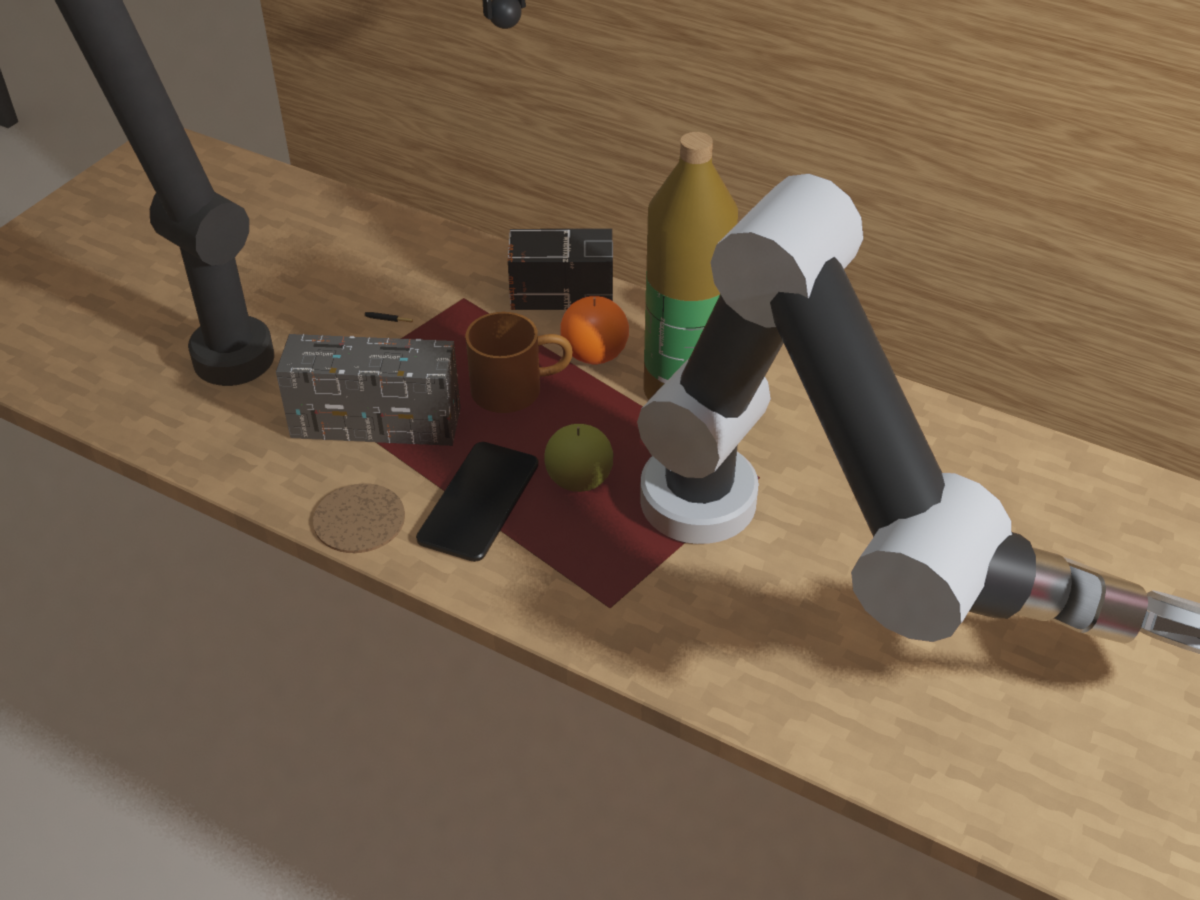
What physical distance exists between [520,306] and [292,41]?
2.320 ft

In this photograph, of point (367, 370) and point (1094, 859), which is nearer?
point (1094, 859)

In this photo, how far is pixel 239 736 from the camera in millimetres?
2058

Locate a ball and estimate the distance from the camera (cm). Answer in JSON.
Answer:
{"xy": [505, 13], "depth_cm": 162.8}

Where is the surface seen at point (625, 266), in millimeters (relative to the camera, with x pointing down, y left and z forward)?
(-261, -36, 1990)

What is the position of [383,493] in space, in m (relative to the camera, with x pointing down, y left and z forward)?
(0.044, 0.218, 1.407)

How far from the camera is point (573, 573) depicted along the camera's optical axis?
133.6cm

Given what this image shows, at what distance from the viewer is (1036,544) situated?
136.2cm

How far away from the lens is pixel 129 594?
2.250 metres

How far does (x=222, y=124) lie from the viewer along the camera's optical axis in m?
3.246

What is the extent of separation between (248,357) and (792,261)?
686mm

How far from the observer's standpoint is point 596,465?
4.504 ft

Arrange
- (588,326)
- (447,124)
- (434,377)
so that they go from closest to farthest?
(434,377), (588,326), (447,124)

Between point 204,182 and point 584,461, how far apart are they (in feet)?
1.523

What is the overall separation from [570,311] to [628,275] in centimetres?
49.4

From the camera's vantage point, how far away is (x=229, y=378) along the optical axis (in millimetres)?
1516

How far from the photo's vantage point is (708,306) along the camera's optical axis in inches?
54.86
